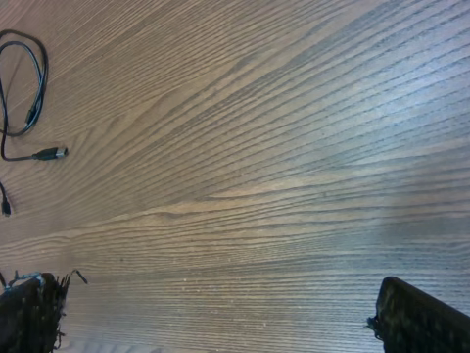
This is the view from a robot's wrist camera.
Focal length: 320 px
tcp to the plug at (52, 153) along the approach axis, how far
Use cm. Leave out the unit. 34.2
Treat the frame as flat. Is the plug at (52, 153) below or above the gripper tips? above
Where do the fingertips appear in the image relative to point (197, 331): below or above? above
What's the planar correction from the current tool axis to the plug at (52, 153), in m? 0.243 left, 0.085 down
